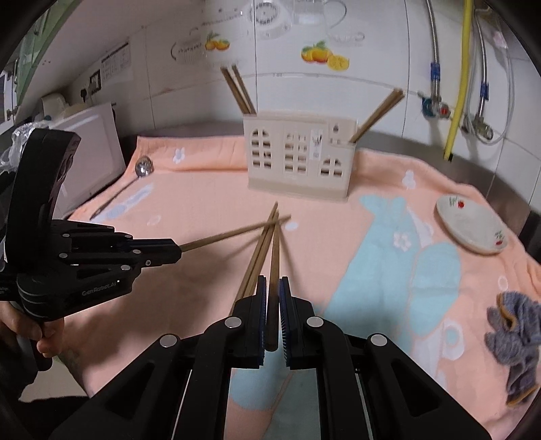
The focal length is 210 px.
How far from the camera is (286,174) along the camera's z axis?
0.354m

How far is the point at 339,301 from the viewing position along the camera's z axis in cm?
20.2

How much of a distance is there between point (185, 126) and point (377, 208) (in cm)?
48.4

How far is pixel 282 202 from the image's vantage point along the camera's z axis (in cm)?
35.7

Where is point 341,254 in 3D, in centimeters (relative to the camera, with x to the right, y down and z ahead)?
(9.2, 3.1, 25.6)

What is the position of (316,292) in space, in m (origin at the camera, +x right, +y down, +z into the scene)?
(0.050, 0.067, 0.212)

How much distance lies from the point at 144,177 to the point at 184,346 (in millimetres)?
567

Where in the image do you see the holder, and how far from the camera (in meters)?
(299, 159), 0.328 meters

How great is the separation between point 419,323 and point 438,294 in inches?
2.20

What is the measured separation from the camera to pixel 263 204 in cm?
35.3

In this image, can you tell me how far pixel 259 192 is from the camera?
1.269 ft

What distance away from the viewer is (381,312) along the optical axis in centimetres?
18.5

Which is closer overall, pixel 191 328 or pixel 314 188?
pixel 191 328

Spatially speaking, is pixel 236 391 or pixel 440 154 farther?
pixel 440 154

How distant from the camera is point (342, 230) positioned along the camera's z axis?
29.4 cm

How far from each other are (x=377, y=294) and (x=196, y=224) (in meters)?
0.271

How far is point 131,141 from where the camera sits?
20.22 inches

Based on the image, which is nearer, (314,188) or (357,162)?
(314,188)
